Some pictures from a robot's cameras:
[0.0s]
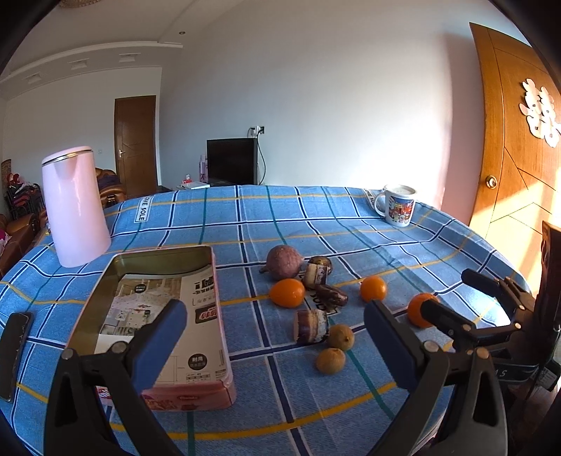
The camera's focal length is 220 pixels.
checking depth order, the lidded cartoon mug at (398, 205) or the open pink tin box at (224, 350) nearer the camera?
The open pink tin box
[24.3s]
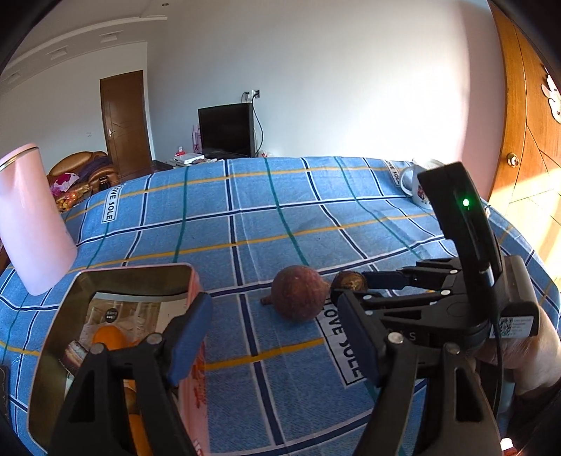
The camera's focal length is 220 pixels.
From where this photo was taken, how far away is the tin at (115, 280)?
7.1 in
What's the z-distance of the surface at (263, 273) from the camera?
9.2 in
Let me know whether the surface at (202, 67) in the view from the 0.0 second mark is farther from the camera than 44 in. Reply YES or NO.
YES
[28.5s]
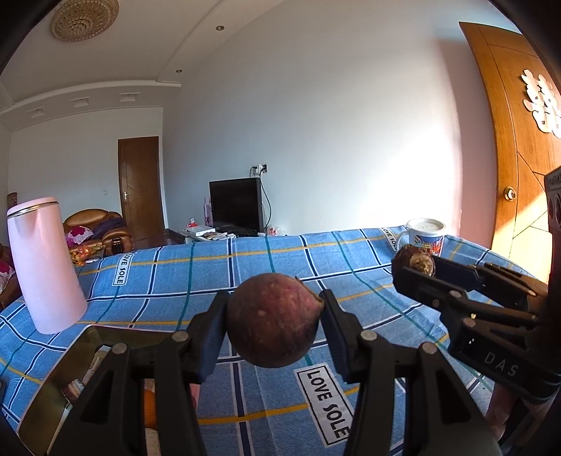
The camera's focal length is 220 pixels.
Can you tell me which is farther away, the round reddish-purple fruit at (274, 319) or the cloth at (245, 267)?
The cloth
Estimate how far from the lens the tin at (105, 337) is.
7.2 in
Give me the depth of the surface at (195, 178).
108.0 in
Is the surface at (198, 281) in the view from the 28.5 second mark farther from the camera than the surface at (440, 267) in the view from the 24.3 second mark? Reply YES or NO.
YES
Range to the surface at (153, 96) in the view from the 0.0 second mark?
121.5 in
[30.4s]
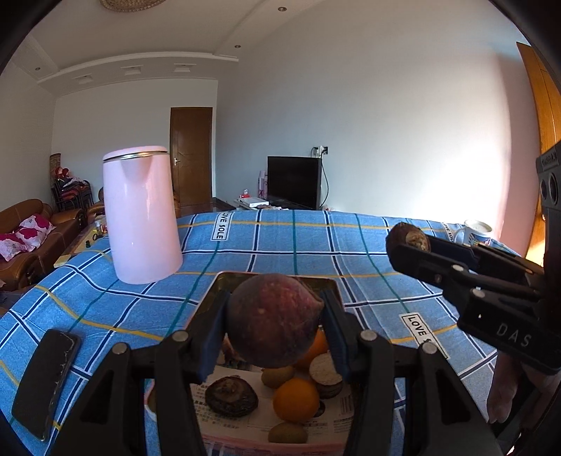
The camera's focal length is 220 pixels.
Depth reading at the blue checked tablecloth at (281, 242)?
17.2 in
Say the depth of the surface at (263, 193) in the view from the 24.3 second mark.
14.4 in
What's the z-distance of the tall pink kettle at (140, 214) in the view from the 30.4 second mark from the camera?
10.9 in
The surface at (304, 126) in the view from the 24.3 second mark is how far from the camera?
51.3 in
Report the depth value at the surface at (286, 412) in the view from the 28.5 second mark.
5.6 in
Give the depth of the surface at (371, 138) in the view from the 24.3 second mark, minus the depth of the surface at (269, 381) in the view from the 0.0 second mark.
35.0 in
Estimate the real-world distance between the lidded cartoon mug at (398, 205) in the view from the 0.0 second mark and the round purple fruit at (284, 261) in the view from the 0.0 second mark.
15.3 in
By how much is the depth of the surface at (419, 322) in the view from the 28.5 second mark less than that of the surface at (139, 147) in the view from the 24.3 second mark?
121.1 in
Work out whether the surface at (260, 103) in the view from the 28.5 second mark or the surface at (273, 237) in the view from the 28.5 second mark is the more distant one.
The surface at (260, 103) in the view from the 28.5 second mark
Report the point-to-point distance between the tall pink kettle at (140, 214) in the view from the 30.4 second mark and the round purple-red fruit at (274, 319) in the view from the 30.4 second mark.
11.2 in
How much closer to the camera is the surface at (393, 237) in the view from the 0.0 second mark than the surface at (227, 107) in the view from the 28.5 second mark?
58.9 in
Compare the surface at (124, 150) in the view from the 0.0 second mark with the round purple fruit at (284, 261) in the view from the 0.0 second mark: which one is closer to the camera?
The round purple fruit at (284, 261) in the view from the 0.0 second mark
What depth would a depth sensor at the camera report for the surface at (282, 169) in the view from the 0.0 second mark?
66.8 in
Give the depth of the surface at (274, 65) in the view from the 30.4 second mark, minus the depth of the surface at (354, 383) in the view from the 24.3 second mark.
72.8 in
